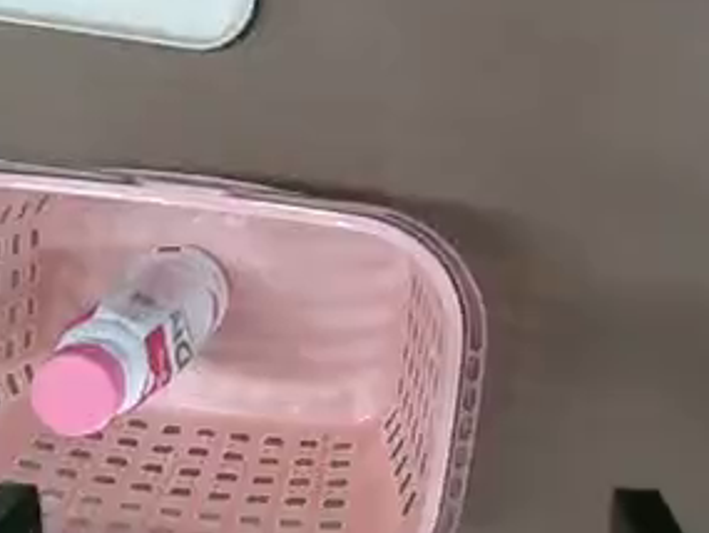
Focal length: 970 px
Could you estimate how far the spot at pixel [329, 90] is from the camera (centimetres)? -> Estimated at 61.0 centimetres.
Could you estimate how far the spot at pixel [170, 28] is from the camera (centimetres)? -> Estimated at 60.4 centimetres.
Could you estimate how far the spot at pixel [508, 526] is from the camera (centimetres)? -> Estimated at 66.5 centimetres.
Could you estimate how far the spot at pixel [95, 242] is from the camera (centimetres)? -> Estimated at 63.1 centimetres.
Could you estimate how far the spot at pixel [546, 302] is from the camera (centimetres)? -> Estimated at 63.2 centimetres.
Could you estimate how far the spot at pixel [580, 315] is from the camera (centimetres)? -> Estimated at 63.3 centimetres.
